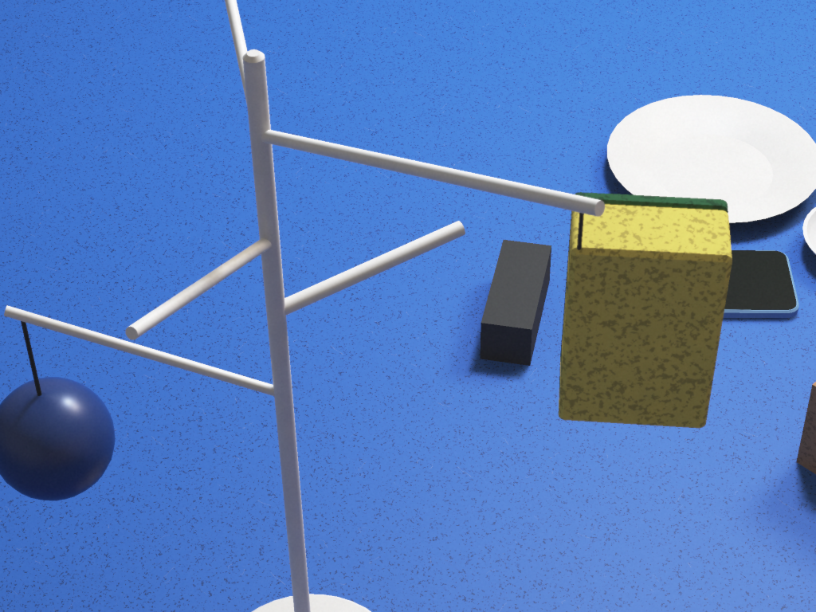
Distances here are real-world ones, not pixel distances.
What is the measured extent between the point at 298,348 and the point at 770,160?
44.5 centimetres

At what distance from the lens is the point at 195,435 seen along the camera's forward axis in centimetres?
118.3

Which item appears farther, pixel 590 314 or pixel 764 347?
pixel 764 347

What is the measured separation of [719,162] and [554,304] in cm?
22.9

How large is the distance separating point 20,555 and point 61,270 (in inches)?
11.44

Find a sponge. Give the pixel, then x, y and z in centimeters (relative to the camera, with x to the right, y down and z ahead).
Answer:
[644, 310], at (9.3, 0.2, 65.6)

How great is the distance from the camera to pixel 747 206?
1.356 meters

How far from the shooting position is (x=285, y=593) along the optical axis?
3.535 ft

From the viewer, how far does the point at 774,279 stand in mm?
1288

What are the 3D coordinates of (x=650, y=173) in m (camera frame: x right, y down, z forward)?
(0.202, -0.111, 1.396)

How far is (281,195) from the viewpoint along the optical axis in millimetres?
1388

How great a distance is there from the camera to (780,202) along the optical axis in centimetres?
135.1

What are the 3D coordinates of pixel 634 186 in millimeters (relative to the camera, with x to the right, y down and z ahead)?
(185, -98, 1366)

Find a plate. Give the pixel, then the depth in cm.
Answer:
(715, 154), 141.5 cm

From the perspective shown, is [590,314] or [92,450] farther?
[92,450]

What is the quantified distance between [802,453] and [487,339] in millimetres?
239

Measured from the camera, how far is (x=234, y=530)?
111.7 cm

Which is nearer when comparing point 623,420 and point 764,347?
point 623,420

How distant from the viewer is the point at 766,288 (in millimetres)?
1281
